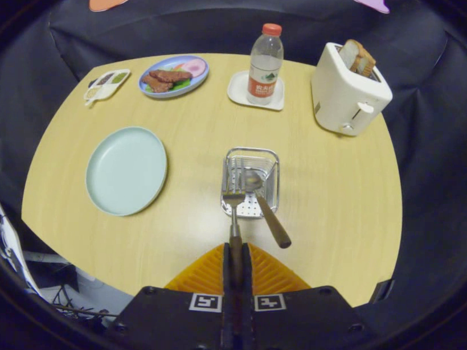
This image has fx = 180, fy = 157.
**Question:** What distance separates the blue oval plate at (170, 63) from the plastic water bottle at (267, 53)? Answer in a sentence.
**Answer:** Measured point to point, the blue oval plate at (170, 63) and the plastic water bottle at (267, 53) are 37.3 centimeters apart.

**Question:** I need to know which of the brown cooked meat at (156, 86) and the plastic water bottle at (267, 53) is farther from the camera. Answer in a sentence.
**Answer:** Of the pair the brown cooked meat at (156, 86) and the plastic water bottle at (267, 53), the one farther out is the brown cooked meat.

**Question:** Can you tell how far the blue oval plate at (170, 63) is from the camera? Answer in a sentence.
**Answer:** The distance from the camera to the blue oval plate at (170, 63) comes out to 46.5 centimeters.

